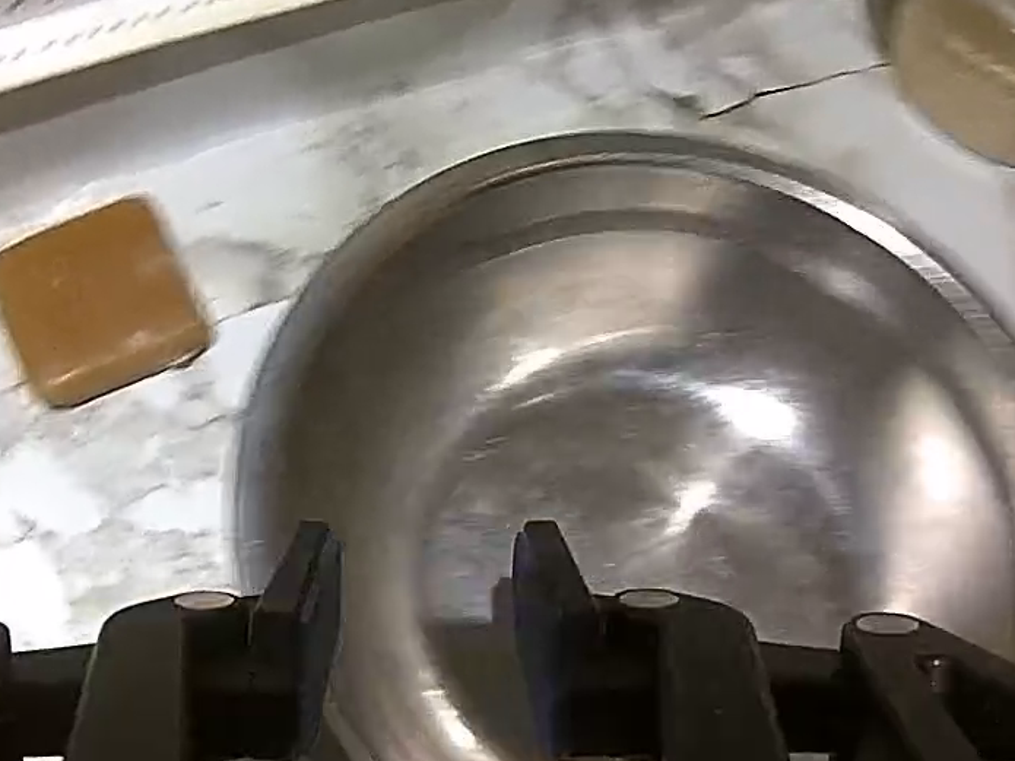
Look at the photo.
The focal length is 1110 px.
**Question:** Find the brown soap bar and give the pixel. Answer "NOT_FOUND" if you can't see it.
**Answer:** (98,298)

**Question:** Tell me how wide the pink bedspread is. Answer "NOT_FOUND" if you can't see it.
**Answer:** NOT_FOUND

